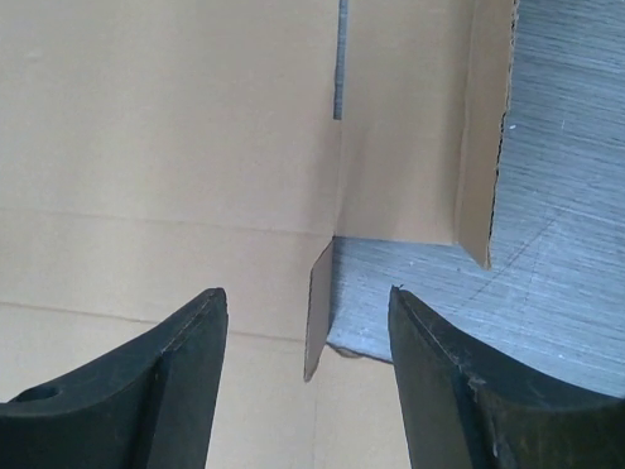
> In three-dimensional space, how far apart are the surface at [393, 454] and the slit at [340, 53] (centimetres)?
That's roughly 22.0cm.
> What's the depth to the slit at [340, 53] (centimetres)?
I'd say 24.8cm.
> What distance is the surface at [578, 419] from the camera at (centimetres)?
Around 4.4cm.
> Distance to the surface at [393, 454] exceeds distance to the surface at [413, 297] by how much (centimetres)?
The surface at [393, 454] sits 15.1cm further back.
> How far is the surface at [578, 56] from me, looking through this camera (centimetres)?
It's roughly 22.9cm from the lens.
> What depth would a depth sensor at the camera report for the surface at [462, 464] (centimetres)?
7.6cm from the camera.
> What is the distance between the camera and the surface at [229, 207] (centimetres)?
The camera is 27.3cm from the surface at [229, 207].
